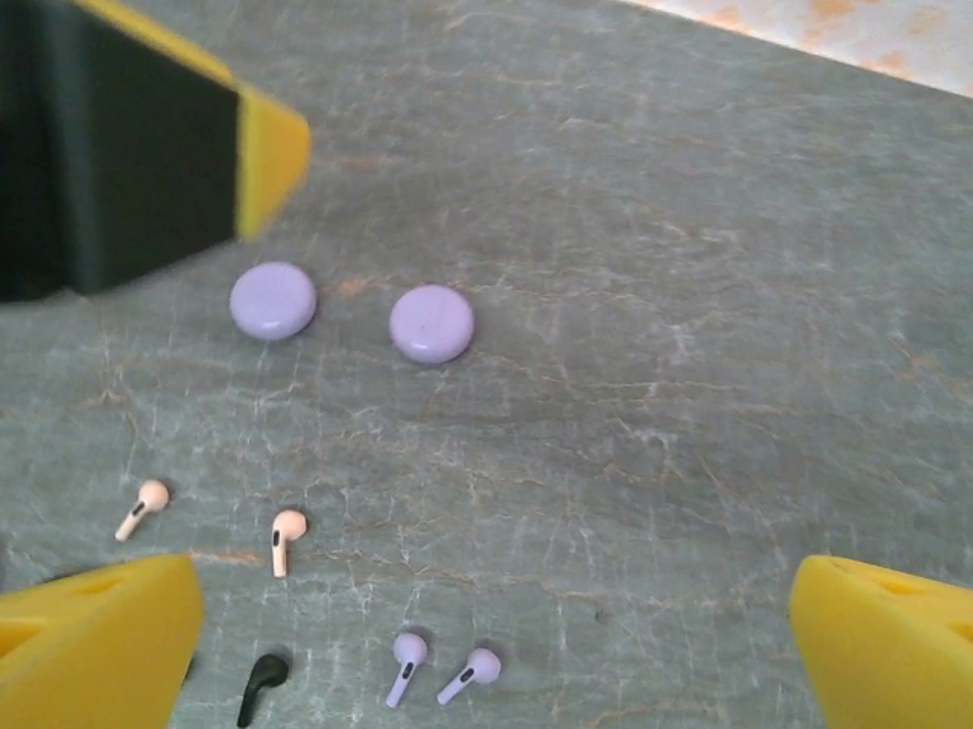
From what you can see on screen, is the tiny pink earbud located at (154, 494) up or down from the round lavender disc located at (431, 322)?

Down.

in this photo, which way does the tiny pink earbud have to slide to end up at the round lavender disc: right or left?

Right.

